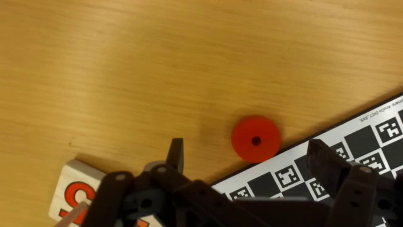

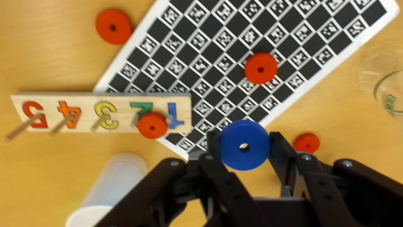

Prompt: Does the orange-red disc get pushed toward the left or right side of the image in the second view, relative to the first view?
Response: left

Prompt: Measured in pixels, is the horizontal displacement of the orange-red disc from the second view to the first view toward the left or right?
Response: right

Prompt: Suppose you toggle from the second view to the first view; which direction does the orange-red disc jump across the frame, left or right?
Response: right

